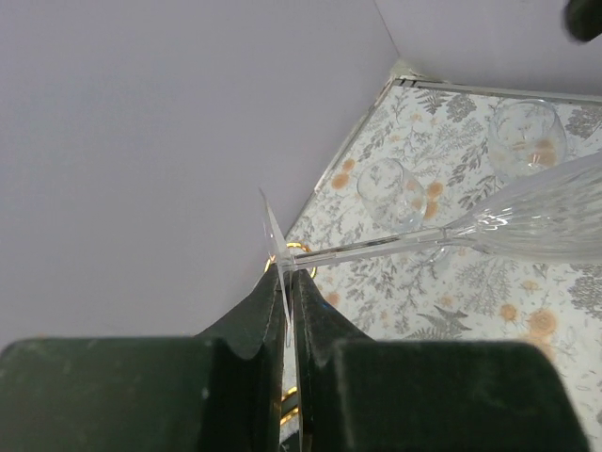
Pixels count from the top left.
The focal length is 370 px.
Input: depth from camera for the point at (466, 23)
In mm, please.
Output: approximately 617 millimeters
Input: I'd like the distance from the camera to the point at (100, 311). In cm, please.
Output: approximately 60.5 centimeters
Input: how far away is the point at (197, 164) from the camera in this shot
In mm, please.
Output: approximately 624 millimeters
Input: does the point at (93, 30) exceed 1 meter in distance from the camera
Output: no
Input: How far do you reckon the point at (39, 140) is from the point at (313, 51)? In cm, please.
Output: approximately 47.8 centimeters
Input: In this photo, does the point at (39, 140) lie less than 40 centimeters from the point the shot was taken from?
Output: no
